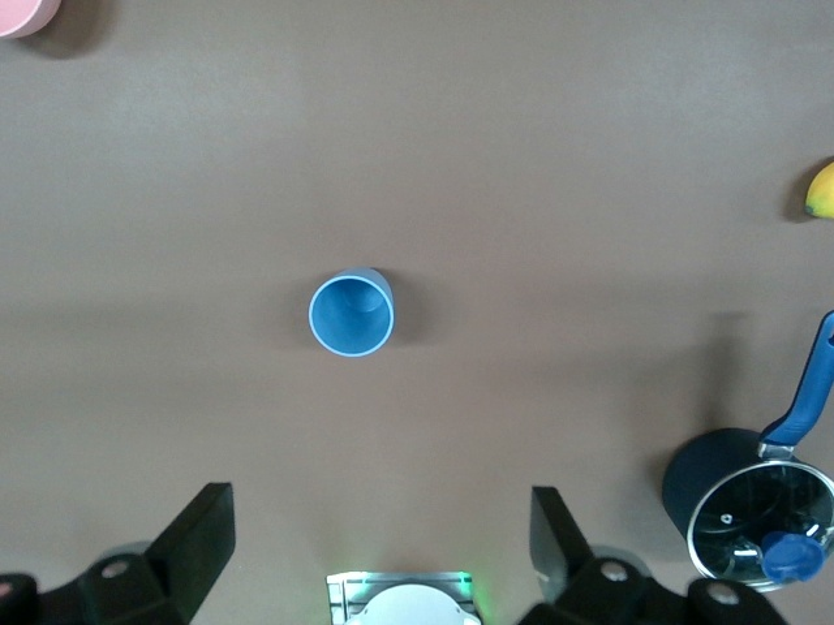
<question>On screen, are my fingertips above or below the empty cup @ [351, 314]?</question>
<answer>Below.</answer>
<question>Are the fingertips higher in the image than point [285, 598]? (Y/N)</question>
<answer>Y.</answer>
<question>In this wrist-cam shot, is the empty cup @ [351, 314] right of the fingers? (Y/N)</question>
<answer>N.</answer>
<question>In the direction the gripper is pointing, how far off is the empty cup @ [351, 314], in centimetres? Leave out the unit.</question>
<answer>40.4</answer>
